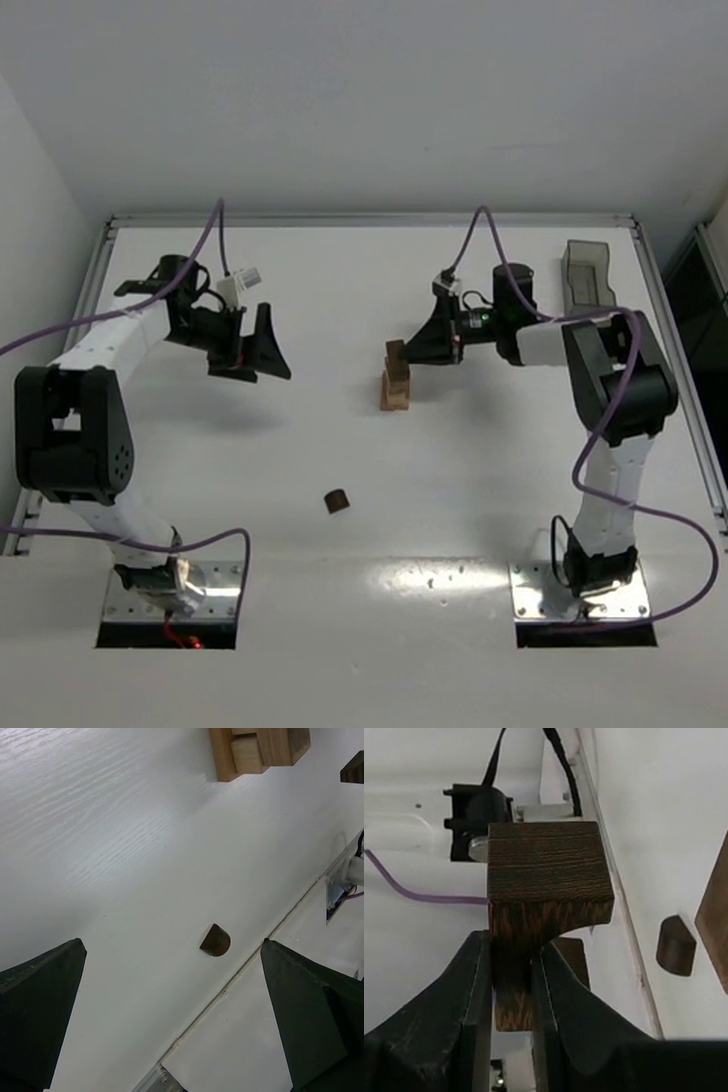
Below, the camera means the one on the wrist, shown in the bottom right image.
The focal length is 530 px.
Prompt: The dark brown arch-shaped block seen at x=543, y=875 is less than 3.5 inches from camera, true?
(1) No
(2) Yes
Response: 1

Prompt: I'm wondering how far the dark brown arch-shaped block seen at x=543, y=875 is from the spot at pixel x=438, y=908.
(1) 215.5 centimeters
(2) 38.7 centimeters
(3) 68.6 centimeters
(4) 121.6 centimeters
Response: 4

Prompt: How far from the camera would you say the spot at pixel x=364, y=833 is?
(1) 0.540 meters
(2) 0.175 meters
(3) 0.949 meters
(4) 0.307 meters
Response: 1

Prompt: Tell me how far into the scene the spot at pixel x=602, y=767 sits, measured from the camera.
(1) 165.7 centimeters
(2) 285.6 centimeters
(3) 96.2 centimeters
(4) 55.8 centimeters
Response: 4

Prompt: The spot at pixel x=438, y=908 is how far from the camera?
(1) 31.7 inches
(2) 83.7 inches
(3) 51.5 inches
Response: 3

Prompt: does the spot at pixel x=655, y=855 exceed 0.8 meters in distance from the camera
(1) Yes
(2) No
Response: 2

